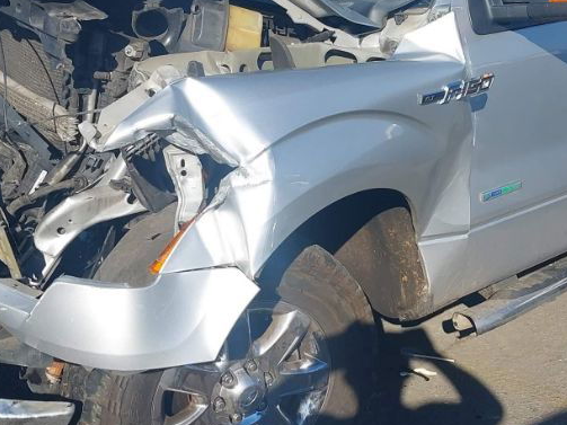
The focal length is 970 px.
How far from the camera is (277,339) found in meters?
3.01

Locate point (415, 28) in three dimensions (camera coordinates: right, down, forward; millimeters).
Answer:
(442, -615, 3207)

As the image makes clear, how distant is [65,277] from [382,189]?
1.06m

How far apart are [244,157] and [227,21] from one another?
0.96 meters

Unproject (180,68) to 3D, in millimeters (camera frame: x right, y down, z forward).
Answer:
(-337, -477, 3218)

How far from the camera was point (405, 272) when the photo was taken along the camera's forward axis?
3.36 m

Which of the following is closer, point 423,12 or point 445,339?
point 423,12

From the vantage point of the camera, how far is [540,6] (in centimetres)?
310

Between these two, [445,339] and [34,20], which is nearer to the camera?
[34,20]

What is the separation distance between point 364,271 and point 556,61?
1055 mm

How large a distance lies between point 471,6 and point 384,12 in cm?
30

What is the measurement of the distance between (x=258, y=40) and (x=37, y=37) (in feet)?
2.48

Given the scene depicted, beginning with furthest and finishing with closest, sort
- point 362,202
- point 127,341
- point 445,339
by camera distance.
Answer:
point 445,339, point 362,202, point 127,341

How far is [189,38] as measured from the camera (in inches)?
133

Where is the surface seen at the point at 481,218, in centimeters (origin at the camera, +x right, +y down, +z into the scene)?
(71, 2, 341)

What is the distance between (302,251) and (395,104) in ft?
1.80

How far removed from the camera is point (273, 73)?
2849 millimetres

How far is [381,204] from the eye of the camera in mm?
3228

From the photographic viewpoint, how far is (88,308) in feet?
8.47

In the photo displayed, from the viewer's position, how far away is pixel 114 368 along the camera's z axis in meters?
2.58

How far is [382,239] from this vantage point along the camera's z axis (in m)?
3.35

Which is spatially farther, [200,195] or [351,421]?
[351,421]

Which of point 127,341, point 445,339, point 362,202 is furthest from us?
point 445,339
